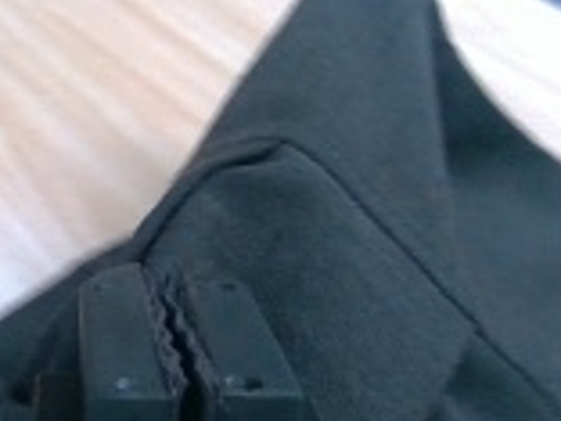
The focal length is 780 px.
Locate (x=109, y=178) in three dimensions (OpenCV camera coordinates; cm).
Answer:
(-7.0, -1.4, 31.7)

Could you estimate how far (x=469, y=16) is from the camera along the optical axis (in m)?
0.436

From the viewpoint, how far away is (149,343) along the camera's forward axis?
0.282 ft

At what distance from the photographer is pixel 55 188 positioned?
30.7 cm

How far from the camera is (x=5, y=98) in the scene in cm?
33.2

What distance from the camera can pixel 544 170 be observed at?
1.127 ft

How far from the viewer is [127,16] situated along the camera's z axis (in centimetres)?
38.3

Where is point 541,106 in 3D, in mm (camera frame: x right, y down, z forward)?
(115, -46, 402)

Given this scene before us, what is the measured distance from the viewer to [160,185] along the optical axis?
0.321m

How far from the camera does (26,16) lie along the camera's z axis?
368 millimetres

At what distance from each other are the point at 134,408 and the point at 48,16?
0.332m

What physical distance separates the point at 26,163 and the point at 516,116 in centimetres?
22.2

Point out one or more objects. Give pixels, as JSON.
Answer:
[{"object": "dark cloth", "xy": [426, 268]}]
